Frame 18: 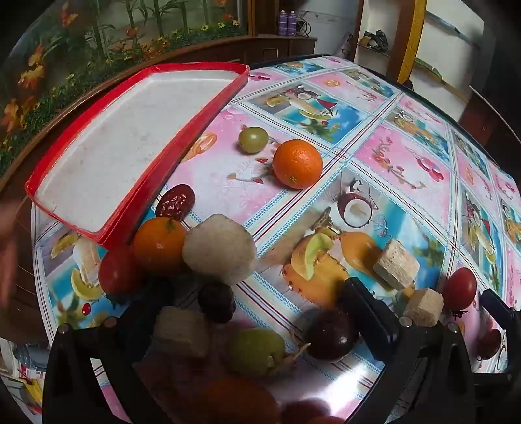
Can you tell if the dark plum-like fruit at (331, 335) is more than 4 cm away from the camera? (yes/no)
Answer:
yes
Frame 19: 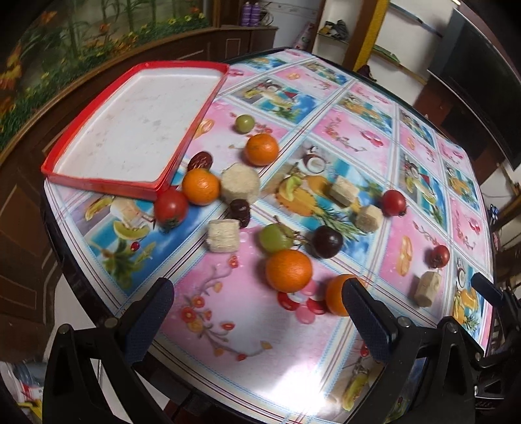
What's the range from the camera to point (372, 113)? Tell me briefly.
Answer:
Depth: 33.4 cm.
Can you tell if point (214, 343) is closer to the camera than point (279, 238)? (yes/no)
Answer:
yes
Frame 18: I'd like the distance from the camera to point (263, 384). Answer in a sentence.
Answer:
I'd estimate 8.0 cm.
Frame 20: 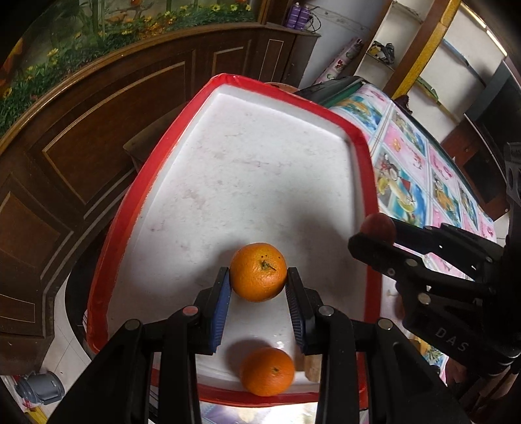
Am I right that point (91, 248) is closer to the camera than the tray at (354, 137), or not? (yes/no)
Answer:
no
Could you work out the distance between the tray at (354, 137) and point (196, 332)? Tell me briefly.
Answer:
Estimated: 26.9 cm.
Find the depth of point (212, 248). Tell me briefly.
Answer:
About 14.1 cm.
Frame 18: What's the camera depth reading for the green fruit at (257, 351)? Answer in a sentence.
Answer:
I'd say 7.5 cm.
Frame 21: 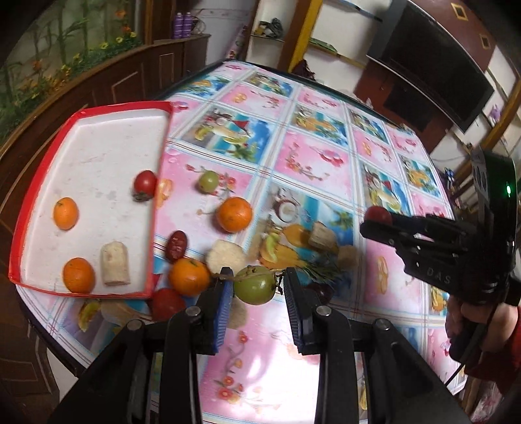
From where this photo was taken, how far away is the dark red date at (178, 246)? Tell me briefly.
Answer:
Estimated at 17.0 cm.
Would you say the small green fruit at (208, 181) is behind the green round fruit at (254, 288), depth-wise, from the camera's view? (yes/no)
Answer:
yes
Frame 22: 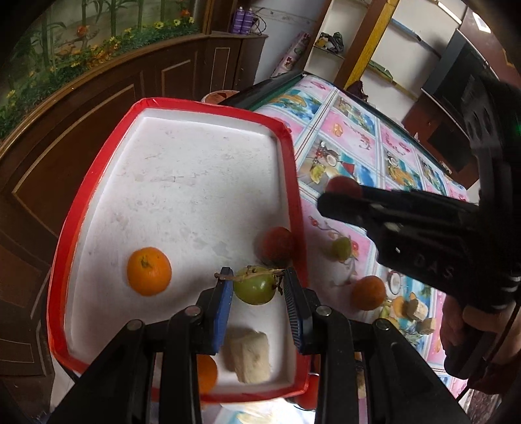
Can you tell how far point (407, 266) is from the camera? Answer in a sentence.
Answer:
That's 7.4 cm.
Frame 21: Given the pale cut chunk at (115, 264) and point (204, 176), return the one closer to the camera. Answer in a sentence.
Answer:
The pale cut chunk at (115, 264) is nearer the lens.
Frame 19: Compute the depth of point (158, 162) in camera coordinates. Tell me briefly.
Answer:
Roughly 19.1 cm from the viewpoint.
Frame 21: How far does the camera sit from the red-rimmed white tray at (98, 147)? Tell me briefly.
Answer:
Close to 21.1 cm.
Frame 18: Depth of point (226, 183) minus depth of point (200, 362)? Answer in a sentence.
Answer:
I'd say 6.5 cm.
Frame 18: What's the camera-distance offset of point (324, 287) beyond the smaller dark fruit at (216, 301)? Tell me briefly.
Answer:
2.4 cm more distance.
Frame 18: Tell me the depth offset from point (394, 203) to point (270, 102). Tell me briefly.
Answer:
Just about 7.9 cm.
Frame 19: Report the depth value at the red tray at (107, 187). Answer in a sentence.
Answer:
It's 15.0 cm away.
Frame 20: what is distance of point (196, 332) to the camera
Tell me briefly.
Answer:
Close to 6.8 cm.
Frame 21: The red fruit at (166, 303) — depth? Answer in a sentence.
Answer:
It's about 13.4 cm away.
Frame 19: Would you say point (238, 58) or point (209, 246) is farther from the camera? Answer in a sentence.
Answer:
Point (238, 58) is deeper.
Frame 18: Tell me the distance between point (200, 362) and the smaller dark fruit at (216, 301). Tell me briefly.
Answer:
Approximately 4.1 cm.
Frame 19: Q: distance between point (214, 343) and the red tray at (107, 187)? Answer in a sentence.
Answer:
I get 16.5 cm.
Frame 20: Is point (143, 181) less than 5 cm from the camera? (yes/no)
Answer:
no
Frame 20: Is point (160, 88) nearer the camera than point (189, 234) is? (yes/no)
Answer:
no
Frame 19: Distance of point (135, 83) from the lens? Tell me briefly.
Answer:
About 26.5 cm.
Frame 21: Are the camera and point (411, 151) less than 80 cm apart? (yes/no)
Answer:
yes
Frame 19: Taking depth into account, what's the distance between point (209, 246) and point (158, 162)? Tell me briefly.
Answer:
About 11.8 cm.
